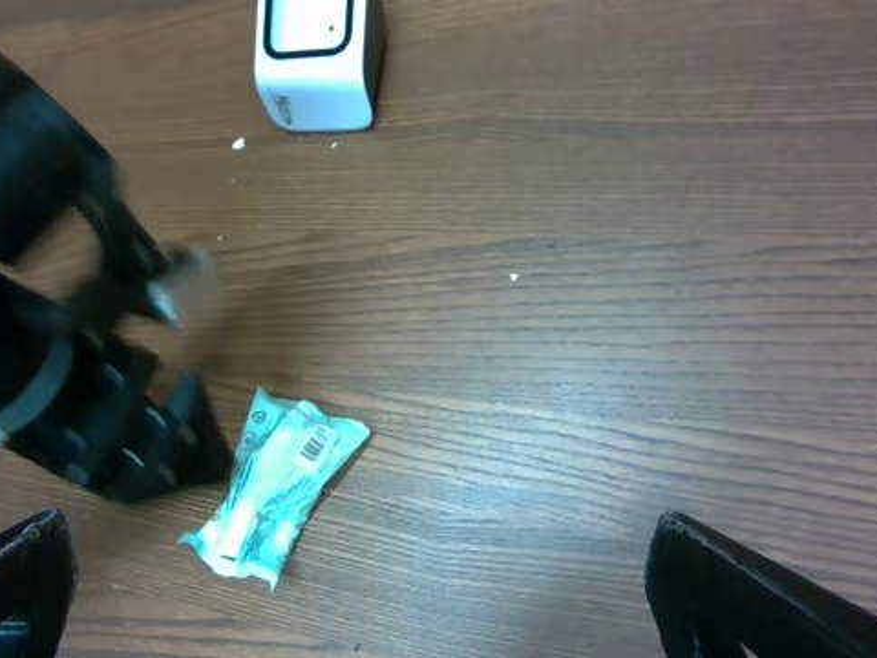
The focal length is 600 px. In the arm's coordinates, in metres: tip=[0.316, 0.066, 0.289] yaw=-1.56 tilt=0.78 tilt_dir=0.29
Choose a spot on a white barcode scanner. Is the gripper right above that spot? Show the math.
White barcode scanner: pixel (320, 35)
Going straight down, the gripper lands at: (486, 523)
Offset right in the image ~ -0.096 m
Offset up in the image ~ 0.345 m
Image right, in the arm's axes = (cos(yaw), sin(yaw)) = (cos(-1.56), sin(-1.56)) = (0.011, -1.000)
Image up, in the arm's axes = (-sin(yaw), cos(yaw)) = (1.000, 0.011)
Move = offset right * image right + offset up * image up = -0.096 * (0.011, -1.000) + 0.345 * (1.000, 0.011) = (0.344, 0.100) m
Goal = tip + move = (0.316, 0.066) + (0.344, 0.100) = (0.660, 0.166) m
Length of the move = sqrt(0.344**2 + 0.100**2) = 0.358 m
Lined up (within 0.02 m)? 0.358 >= 0.02, so no
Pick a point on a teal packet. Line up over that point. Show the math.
Teal packet: pixel (296, 446)
Going straight down, the gripper lands at: (486, 523)
Offset right in the image ~ -0.115 m
Offset up in the image ~ 0.047 m
Image right, in the arm's axes = (cos(yaw), sin(yaw)) = (cos(-1.56), sin(-1.56)) = (0.011, -1.000)
Image up, in the arm's axes = (-sin(yaw), cos(yaw)) = (1.000, 0.011)
Move = offset right * image right + offset up * image up = -0.115 * (0.011, -1.000) + 0.047 * (1.000, 0.011) = (0.046, 0.116) m
Goal = tip + move = (0.316, 0.066) + (0.046, 0.116) = (0.362, 0.182) m
Length of the move = sqrt(0.046**2 + 0.116**2) = 0.125 m
Lined up before the move (within 0.02 m)? 0.125 >= 0.02, so no
